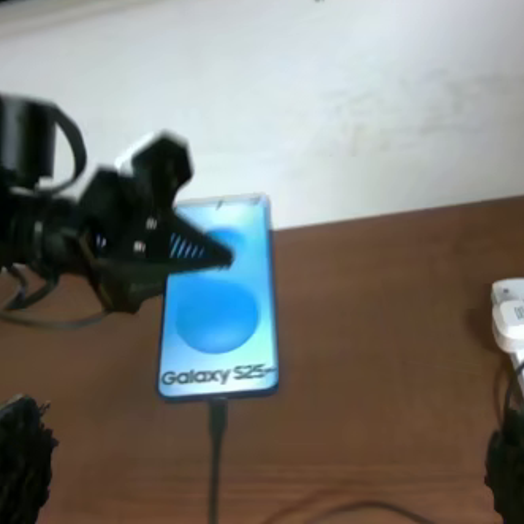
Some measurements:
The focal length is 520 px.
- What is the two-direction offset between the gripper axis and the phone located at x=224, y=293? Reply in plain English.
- It's 34 mm to the left and 101 mm down in the gripper's frame.
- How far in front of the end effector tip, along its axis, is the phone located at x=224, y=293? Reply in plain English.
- Something like 219 mm.
